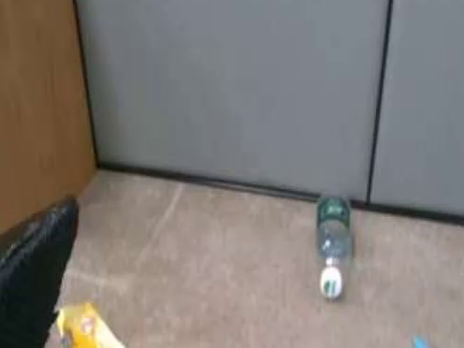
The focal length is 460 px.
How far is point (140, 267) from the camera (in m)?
0.753
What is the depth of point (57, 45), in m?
0.797
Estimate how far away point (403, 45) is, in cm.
73.3
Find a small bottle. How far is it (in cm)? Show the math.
Location: (334, 211)
Edges: (317, 248), (352, 246)
Span in the image = √((352 - 317)² + (248 - 246)²) = 35 px
True span ≈ 5.4 cm
Distance = focal length · true span / span in the image = 460 · 5.4 / 35 = 71.0 cm
